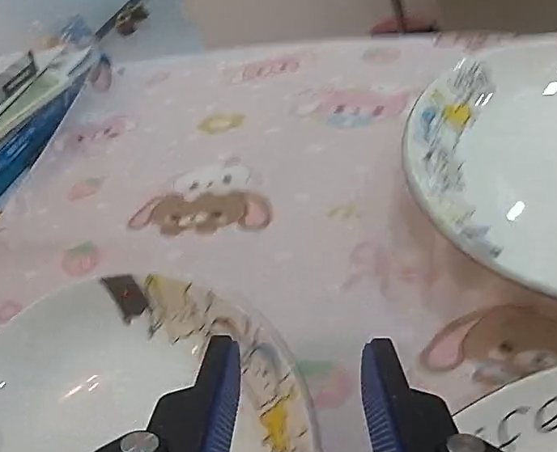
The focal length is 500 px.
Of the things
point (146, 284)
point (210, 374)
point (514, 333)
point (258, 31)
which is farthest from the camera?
point (258, 31)

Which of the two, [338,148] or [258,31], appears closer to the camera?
[338,148]

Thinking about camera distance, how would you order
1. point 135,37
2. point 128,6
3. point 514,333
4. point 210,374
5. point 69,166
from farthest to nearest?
point 128,6 > point 135,37 > point 69,166 > point 514,333 > point 210,374

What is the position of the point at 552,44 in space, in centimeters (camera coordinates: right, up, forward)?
(17.4, 11.7, 26.8)

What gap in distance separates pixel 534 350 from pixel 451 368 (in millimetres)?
35

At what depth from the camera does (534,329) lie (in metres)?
0.181

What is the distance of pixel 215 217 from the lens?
11.50 inches

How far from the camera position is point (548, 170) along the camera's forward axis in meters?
0.238

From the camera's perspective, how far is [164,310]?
226 mm

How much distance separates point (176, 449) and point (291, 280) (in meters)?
0.162

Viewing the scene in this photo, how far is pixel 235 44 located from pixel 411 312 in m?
1.834

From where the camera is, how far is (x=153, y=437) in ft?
0.272

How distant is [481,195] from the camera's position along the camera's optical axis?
0.241 metres

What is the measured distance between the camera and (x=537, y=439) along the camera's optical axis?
13.9 centimetres

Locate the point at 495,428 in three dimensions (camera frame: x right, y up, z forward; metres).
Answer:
(0.070, -0.066, 0.141)

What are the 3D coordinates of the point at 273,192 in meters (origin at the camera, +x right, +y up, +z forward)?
(-0.003, 0.020, 0.292)

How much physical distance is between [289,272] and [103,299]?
3.72 inches

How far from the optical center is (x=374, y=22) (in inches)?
62.68

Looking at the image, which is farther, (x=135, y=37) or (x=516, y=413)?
(x=135, y=37)

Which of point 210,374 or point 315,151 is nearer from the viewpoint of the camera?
point 210,374

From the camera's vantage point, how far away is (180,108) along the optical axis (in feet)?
1.306

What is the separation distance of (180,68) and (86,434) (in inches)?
13.74

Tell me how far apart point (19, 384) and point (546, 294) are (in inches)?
10.00
